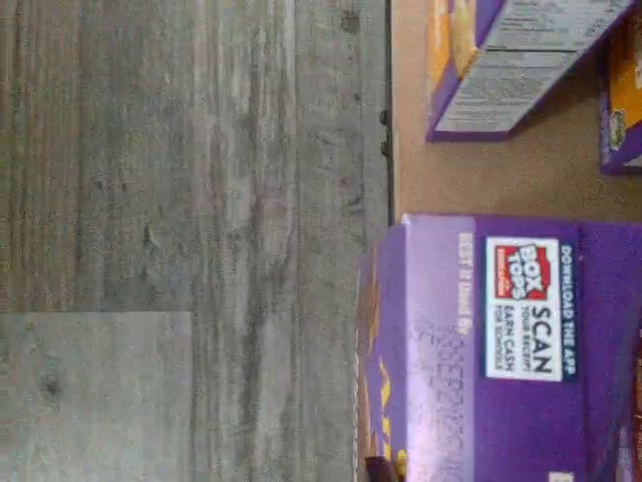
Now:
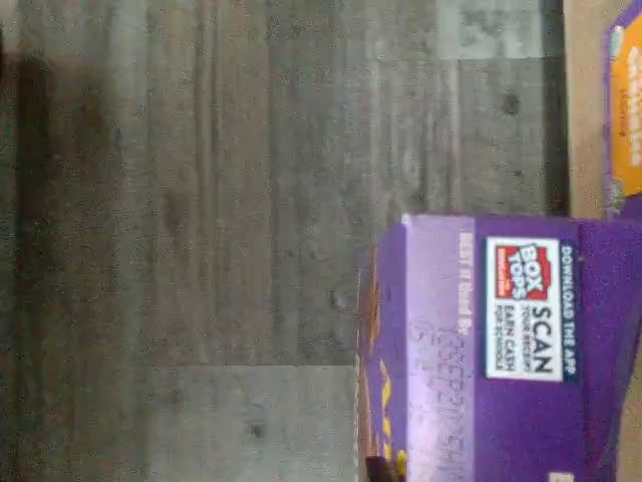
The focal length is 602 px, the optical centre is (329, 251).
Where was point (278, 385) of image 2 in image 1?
[80, 334]
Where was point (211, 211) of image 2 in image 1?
[8, 135]
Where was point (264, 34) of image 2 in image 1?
out of view
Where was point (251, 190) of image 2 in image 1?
[56, 112]
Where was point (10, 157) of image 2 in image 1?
out of view
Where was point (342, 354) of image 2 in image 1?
[156, 298]
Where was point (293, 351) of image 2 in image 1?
[99, 296]
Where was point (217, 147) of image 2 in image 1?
[19, 63]
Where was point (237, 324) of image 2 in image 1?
[34, 265]
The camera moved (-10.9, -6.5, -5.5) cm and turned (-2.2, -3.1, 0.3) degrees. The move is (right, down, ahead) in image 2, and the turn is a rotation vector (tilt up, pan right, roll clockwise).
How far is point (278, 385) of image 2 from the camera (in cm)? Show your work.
Same point in image 1: (80, 334)
Lens distortion: small
With the camera's turn undone = (80, 334) rotated by (2.2, 3.1, -0.3) degrees = (119, 310)
Parallax in x = 119 - 278 = -159 px
Pixels from centre = 119 - 329 = -210 px
Depth = (focal length × move right - pixels from centre × move ahead) / parallax = (602 × (-10.9) - (-210) × (-5.5)) / (-159) = (-6561.8 - 1155) / (-159) = -7716.8 / (-159) = 48.5 cm
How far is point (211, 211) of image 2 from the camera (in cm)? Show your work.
Same point in image 1: (8, 135)
Lens distortion: small
With the camera's turn undone = (8, 135) rotated by (2.2, 3.1, -0.3) degrees = (46, 116)
Parallax in x = 46 - 211 = -165 px
Pixels from centre = 46 - 329 = -283 px
Depth = (focal length × move right - pixels from centre × move ahead) / parallax = (602 × (-10.9) - (-283) × (-5.5)) / (-165) = (-6561.8 - 1556.5) / (-165) = -8118.3 / (-165) = 49.2 cm
